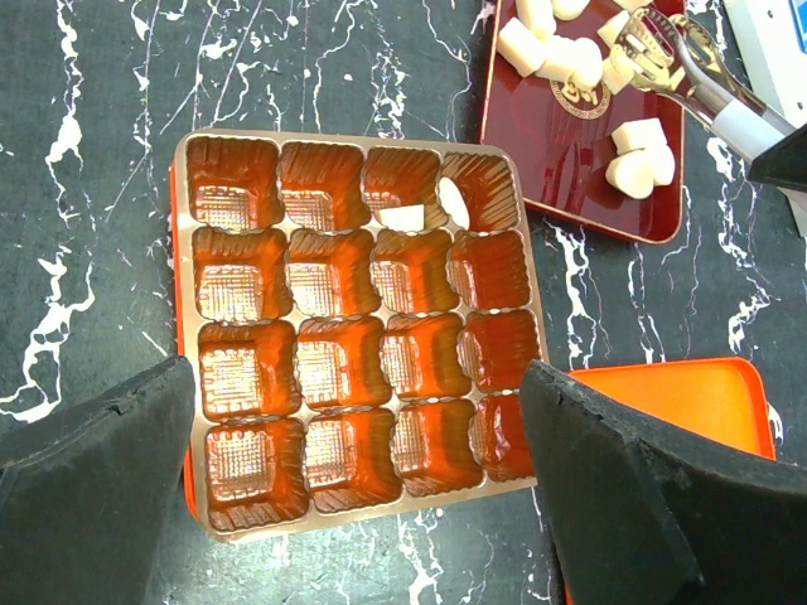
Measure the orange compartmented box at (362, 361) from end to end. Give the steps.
True size: about 17.8 cm
Edges: (351, 137), (370, 517)
Size in the image = sqrt((370 - 351)^2 + (517 - 137)^2) = 380 px
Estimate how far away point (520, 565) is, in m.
0.327
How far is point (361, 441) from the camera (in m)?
0.287
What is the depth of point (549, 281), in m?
0.370
